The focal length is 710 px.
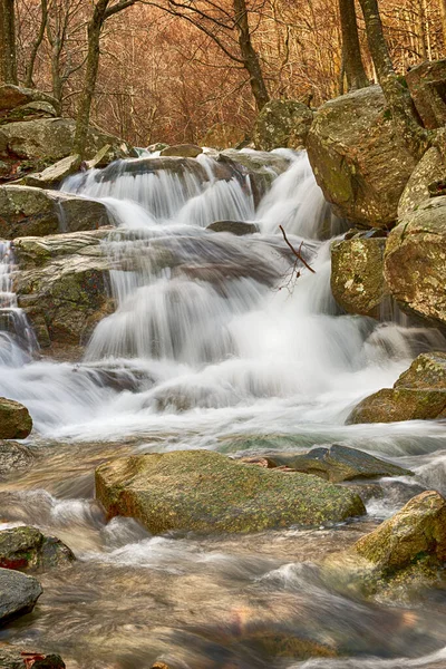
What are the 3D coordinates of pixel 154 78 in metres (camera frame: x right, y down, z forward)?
(-2.67, -9.98, 27.88)

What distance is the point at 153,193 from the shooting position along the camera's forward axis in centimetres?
1442

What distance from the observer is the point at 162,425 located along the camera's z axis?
7023 millimetres

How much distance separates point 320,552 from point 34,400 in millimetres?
4902

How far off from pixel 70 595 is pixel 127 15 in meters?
31.2

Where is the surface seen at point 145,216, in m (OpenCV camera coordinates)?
(-1.50, -2.28, 13.85)

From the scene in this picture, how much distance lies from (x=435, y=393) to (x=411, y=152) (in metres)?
4.58

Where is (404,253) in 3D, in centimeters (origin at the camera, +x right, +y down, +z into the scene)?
(190, -85, 750)

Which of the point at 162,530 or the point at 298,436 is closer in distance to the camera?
the point at 162,530

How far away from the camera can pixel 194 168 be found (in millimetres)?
14938

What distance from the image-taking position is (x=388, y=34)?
79.7ft

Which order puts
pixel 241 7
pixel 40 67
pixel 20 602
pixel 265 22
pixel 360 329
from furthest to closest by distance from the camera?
pixel 40 67 → pixel 265 22 → pixel 241 7 → pixel 360 329 → pixel 20 602

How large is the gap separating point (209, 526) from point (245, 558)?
1.35 ft

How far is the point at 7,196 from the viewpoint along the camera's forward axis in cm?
1211

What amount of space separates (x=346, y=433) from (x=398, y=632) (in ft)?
10.7

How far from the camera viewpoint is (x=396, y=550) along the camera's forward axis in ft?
10.1

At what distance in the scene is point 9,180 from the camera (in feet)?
51.6

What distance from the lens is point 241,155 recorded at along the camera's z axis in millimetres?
15445

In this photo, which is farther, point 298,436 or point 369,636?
point 298,436

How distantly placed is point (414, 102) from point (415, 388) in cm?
502

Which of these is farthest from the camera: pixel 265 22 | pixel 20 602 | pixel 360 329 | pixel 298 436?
pixel 265 22

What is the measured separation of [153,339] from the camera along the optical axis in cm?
928

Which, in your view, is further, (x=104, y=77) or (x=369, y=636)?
(x=104, y=77)
